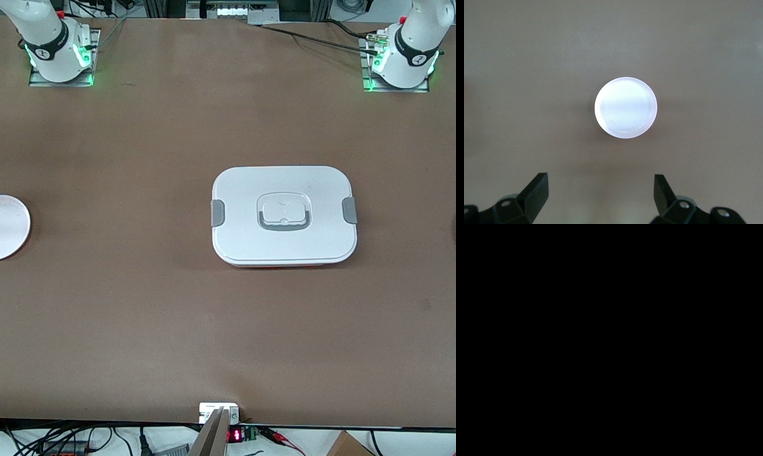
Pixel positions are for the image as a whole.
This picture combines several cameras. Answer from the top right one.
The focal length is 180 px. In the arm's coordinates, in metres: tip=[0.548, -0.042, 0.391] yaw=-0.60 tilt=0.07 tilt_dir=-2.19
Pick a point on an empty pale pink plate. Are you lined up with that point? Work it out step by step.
Empty pale pink plate: pixel (625, 107)
Spot straight below the gripper: (609, 108)
Error right in the picture ≈ 0.048 m
Error up in the picture ≈ 0.003 m
Picture right, in the arm's axes = (cos(yaw), sin(yaw)) = (cos(-0.60), sin(-0.60)) = (0.825, -0.565)
Picture up, in the arm's axes = (-sin(yaw), cos(yaw)) = (0.565, 0.825)
Move = error right * picture right + error up * picture up = 0.048 * (0.825, -0.565) + 0.003 * (0.565, 0.825) = (0.041, -0.025) m
Goal = tip + move = (0.548, -0.042) + (0.041, -0.025) = (0.589, -0.067) m
Length of the move = sqrt(0.041^2 + (-0.025)^2) = 0.048 m
Lined up (within 0.02 m)? 0.048 >= 0.02, so no
